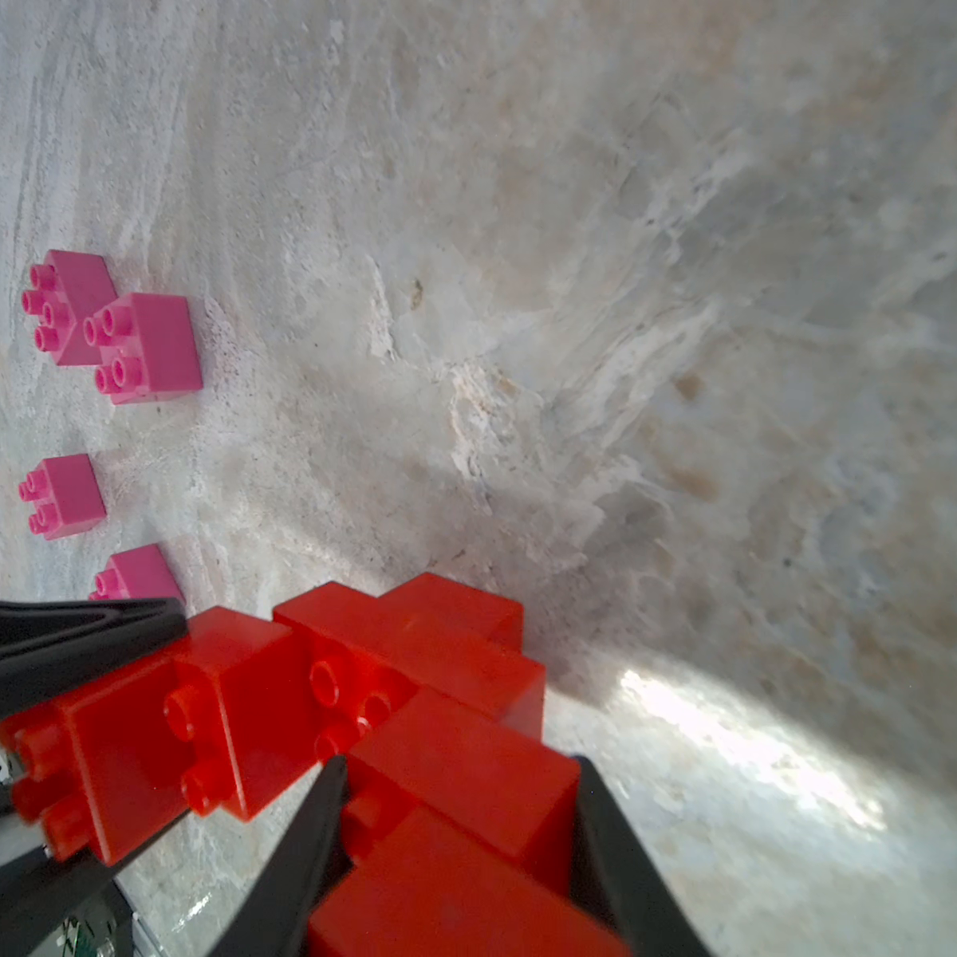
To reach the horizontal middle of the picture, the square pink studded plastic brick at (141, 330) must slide right.
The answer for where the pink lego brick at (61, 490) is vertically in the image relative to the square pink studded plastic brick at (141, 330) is down.
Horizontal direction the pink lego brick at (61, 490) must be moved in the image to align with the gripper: right.
